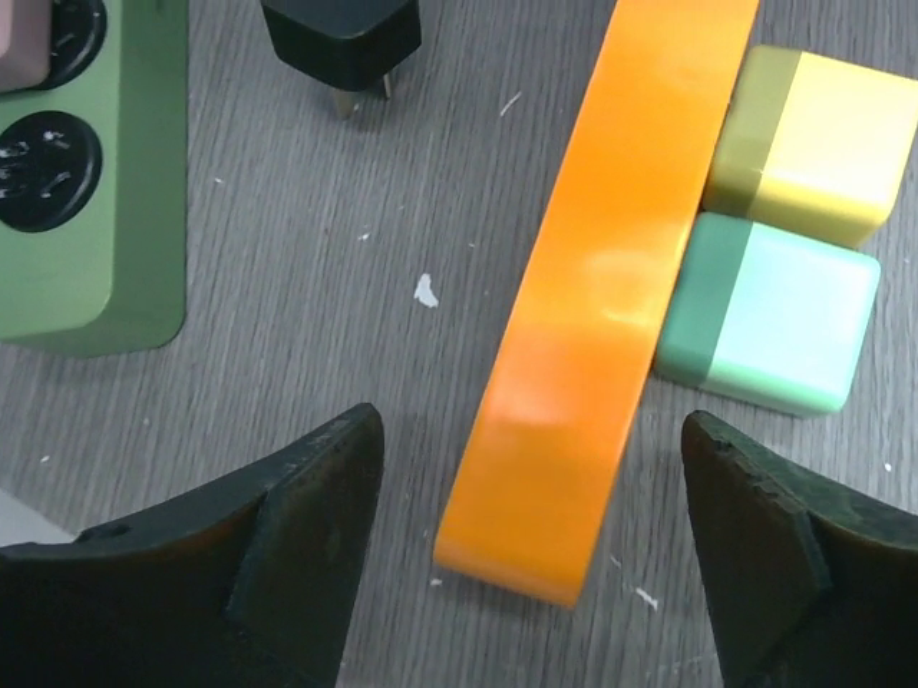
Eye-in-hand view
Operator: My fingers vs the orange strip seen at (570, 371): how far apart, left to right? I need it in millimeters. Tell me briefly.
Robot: My estimate is 8mm to the right.
